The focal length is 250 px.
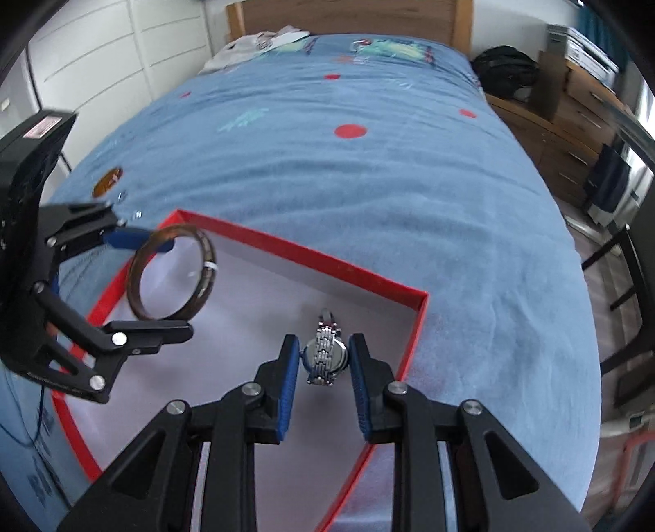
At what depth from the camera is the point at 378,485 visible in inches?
3.78

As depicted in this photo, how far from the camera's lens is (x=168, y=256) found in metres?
0.18

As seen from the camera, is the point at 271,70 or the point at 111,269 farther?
the point at 271,70

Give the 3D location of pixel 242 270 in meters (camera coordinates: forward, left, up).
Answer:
(0.180, 0.061, 0.005)

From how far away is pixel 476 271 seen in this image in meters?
0.16

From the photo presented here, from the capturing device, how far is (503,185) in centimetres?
22.9

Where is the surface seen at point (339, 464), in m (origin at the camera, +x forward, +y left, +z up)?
(0.107, -0.009, -0.101)

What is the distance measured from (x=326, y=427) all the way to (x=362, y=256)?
116 mm

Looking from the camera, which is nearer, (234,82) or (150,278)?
(150,278)

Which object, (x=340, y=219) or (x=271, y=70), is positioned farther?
(x=271, y=70)

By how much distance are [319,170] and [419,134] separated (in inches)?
6.91

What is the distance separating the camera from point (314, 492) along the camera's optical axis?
3.91 inches

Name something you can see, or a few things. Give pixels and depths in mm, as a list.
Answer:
- silver watch (325, 354): 118 mm

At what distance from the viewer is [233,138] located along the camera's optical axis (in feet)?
1.04

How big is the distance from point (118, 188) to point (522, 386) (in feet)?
1.77

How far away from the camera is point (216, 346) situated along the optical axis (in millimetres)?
152

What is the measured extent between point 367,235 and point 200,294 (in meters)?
0.13

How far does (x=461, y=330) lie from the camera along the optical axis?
140mm
